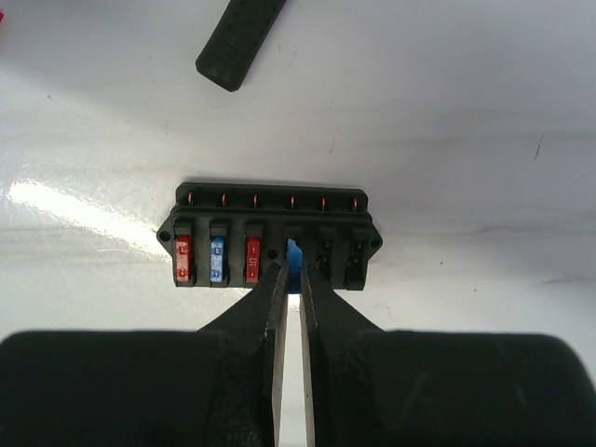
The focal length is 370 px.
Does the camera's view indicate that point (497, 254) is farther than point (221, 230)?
Yes

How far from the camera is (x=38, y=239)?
186 mm

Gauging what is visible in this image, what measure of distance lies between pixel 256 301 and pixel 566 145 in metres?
0.189

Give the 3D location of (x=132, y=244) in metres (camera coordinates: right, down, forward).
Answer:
(-0.088, 0.010, 0.191)

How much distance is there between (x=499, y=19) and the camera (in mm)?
169

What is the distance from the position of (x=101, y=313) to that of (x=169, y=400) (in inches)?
7.85

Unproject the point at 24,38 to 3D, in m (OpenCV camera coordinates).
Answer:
(-0.120, -0.081, 0.158)

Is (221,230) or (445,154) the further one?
(445,154)

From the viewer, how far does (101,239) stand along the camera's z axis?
0.189m

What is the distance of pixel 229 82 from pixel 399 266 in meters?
0.131

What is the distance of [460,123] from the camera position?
18.3 centimetres

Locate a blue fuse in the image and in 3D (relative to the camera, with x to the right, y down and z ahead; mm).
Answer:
[293,253], at (-3, 11, 145)

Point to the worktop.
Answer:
(466,112)

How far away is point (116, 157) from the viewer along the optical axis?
0.578ft

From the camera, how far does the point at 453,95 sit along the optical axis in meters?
0.178

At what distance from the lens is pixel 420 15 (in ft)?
0.544

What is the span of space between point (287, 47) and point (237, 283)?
112 millimetres

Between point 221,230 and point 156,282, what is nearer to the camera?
point 221,230

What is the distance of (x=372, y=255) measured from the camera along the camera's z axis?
185 mm
